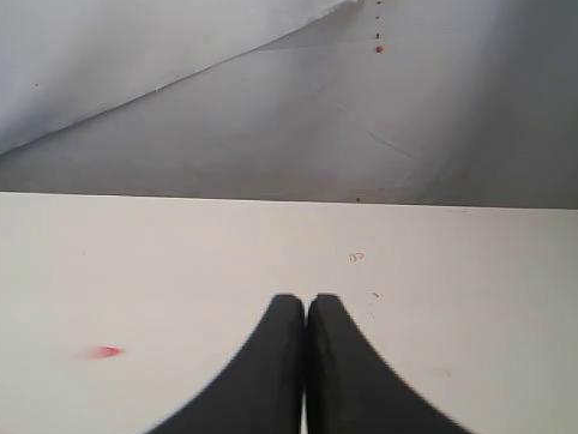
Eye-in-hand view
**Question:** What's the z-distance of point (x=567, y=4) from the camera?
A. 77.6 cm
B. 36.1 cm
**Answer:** A. 77.6 cm

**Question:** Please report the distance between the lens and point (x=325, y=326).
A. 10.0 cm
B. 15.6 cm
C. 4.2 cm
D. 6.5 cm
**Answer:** A. 10.0 cm

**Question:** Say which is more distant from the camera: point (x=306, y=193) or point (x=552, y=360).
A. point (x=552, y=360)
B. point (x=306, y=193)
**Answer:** B. point (x=306, y=193)

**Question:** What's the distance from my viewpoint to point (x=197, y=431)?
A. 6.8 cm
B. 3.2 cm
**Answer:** A. 6.8 cm

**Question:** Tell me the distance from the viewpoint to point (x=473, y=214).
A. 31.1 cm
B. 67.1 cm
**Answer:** B. 67.1 cm

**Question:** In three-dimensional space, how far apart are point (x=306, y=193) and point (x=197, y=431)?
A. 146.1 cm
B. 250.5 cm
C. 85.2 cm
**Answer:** C. 85.2 cm

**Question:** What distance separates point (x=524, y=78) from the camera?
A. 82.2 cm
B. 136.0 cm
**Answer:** A. 82.2 cm

